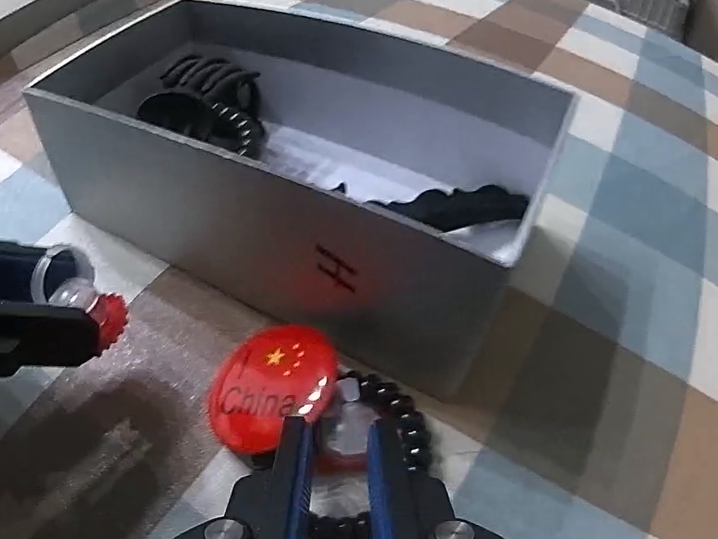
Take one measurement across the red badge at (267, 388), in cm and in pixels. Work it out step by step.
Actual size ≈ 4.2 cm
Edges: (213, 428), (330, 344)
Apparent size = √((330 − 213)² + (428 − 344)²) = 144 px
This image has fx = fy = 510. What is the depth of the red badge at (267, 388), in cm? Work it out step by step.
Depth = focal length × actual size / apparent size = 510 × 4.2 / 144 = 14.9 cm
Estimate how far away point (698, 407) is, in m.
0.151
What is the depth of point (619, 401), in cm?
15.4
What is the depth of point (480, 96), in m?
0.173
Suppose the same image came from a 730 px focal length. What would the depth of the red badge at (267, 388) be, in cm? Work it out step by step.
Depth = focal length × actual size / apparent size = 730 × 4.2 / 144 = 21.3 cm
